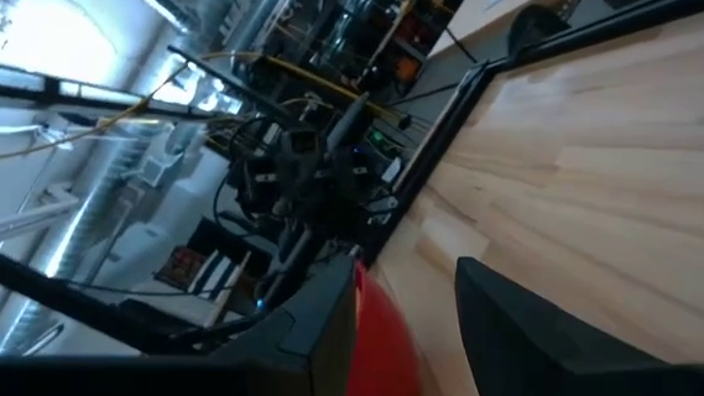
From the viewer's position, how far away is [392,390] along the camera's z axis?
0.307 meters

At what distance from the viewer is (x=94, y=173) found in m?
4.022

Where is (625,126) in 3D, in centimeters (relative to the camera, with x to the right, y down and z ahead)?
(22.7, -5.9, 32.2)

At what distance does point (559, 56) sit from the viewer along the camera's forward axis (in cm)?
50.2

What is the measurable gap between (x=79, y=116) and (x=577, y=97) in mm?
4211

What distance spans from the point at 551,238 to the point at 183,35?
462.4 centimetres

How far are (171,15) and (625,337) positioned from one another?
4.545m

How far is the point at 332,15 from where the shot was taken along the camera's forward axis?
4.745 meters

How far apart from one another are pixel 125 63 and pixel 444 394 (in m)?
4.424

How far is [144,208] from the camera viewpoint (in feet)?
14.625

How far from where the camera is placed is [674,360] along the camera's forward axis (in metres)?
0.194

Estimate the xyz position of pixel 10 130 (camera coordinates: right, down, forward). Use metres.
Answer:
(-2.663, -0.525, 3.212)

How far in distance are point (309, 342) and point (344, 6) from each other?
5191mm

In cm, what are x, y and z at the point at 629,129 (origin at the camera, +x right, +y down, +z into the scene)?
(22.6, -5.6, 31.6)

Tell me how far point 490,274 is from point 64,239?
4.822 metres

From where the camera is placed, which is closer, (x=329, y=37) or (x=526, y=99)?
(x=526, y=99)

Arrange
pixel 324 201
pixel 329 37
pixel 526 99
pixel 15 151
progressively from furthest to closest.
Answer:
1. pixel 329 37
2. pixel 15 151
3. pixel 324 201
4. pixel 526 99

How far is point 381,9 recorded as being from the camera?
15.534ft

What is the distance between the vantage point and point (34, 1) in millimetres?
2875

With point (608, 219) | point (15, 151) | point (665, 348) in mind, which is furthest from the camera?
point (15, 151)

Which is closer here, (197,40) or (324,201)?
(324,201)

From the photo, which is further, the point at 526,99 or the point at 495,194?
the point at 526,99

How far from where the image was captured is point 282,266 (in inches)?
49.51
